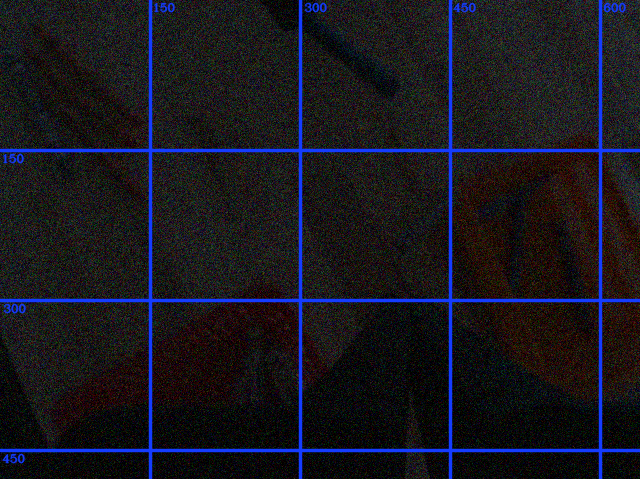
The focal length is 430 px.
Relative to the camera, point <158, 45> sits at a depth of 0.306 m.
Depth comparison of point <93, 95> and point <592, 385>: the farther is point <93, 95>.
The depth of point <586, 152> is 0.275 m.
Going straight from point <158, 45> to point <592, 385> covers 0.357 m.
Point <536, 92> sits 0.340 m from the camera.
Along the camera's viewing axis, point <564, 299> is 0.303 m out.
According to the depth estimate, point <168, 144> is 0.293 m from the camera.
